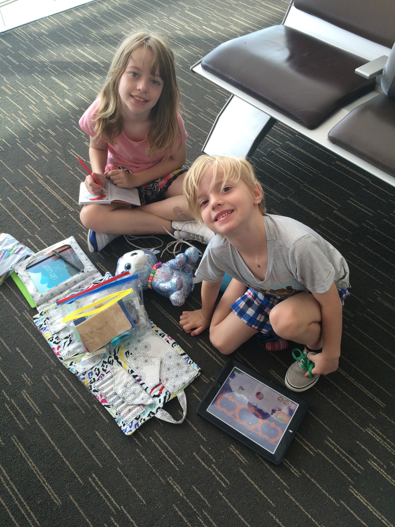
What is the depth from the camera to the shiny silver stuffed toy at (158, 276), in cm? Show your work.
Opposite edges: (116, 271), (192, 271)
Real span across the view ≈ 26.9 cm
Span in pixels = 192 - 116 = 76 px
Focal length ≈ 390 px
Depth = focal length · real span / span in pixels = 390 · 26.9 / 76 = 138.0 cm
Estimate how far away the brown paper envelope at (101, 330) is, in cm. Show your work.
Opposite edges: (81, 341), (125, 313)
Real span across the view ≈ 16.2 cm
Span in pixels = √((125 - 81)² + (341 - 313)²) = 52 px
Depth = focal length · real span / span in pixels = 390 · 16.2 / 52 = 121.5 cm
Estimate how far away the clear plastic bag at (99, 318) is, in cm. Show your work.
Opposite edges: (61, 321), (141, 287)
Real span across the view ≈ 27.9 cm
Span in pixels = √((141 - 61)² + (321 - 287)²) = 87 px
Depth = focal length · real span / span in pixels = 390 · 27.9 / 87 = 125.1 cm
